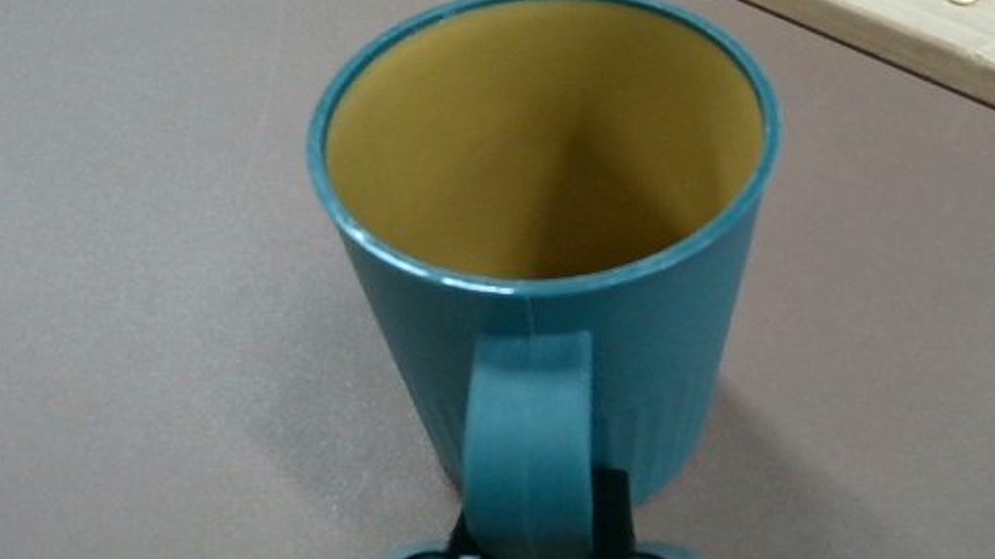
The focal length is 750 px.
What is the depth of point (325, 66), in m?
0.307
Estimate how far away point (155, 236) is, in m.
0.243
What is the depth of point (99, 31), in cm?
32.2
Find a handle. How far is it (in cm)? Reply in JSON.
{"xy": [528, 401], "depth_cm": 10.9}
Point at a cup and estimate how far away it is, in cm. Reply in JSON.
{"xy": [541, 163], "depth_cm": 18.0}
